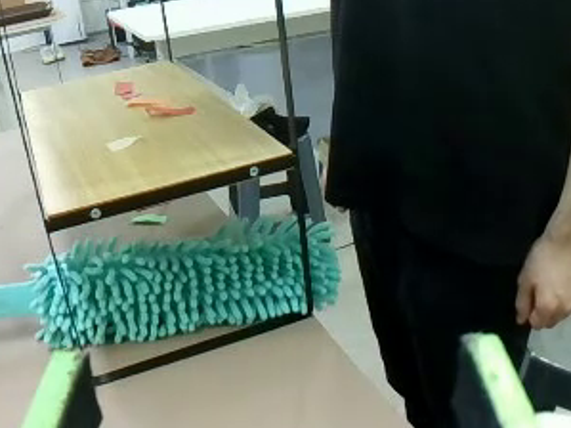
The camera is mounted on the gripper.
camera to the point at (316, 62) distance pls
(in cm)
379.3 cm
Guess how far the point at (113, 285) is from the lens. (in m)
0.607 m
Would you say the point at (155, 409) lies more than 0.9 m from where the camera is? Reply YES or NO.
NO
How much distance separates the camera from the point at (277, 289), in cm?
63.0 cm
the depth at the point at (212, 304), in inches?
24.6 in
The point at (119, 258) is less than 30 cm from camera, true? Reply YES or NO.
NO
